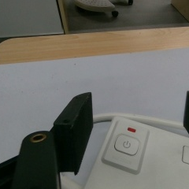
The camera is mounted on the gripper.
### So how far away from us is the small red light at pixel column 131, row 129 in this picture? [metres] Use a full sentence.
The distance between the lens and the small red light at pixel column 131, row 129 is 0.141 metres.

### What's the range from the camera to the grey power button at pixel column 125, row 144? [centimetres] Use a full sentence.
The grey power button at pixel column 125, row 144 sits 13.2 centimetres from the camera.

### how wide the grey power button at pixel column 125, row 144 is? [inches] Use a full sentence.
The breadth of the grey power button at pixel column 125, row 144 is about 0.7 inches.

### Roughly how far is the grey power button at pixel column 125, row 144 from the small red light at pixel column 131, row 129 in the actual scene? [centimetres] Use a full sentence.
The estimated distance from the small red light at pixel column 131, row 129 to the grey power button at pixel column 125, row 144 is 1.4 centimetres.

